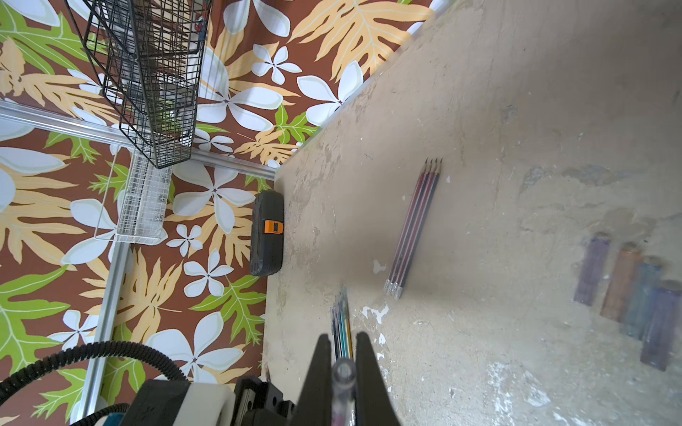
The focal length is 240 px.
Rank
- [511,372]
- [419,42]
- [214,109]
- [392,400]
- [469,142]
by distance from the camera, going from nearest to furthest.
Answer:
1. [511,372]
2. [469,142]
3. [392,400]
4. [419,42]
5. [214,109]

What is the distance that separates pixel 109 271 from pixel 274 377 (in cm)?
53.2

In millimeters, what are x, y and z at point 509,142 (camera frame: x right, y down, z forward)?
(174, -67, 244)

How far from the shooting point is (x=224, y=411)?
0.422 ft

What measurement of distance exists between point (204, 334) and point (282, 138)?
2.052ft

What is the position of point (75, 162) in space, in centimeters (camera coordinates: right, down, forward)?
(-72.8, -12.7, 65.9)

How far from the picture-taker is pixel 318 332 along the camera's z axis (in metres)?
0.507

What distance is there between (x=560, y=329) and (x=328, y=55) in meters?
0.496

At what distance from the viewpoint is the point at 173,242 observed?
2.464ft

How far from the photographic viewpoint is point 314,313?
53.1 centimetres

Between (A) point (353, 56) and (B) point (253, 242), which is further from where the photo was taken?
(B) point (253, 242)

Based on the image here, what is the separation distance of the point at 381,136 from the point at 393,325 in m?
0.281

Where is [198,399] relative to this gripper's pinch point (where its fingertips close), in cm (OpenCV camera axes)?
(-7.6, 4.2, 3.2)

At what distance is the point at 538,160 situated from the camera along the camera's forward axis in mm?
222

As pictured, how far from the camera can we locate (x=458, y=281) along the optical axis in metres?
0.271

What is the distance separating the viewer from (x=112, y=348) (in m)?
0.181

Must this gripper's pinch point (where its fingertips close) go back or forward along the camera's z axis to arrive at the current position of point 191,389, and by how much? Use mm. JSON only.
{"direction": "forward", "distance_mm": 35}

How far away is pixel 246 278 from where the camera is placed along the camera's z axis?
0.849 meters

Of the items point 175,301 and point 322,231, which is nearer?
point 322,231

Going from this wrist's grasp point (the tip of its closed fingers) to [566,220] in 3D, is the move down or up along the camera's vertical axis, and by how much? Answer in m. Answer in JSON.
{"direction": "up", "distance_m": 0.044}

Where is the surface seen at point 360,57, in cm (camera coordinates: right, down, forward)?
(4.1, -27.8, 46.1)

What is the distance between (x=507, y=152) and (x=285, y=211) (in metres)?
0.628

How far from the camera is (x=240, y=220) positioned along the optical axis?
87.5cm

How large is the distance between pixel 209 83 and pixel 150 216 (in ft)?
1.136

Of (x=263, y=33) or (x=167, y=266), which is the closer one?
(x=263, y=33)

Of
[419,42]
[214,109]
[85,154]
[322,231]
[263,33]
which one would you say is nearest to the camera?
[419,42]

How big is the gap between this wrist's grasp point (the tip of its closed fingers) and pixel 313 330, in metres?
0.474
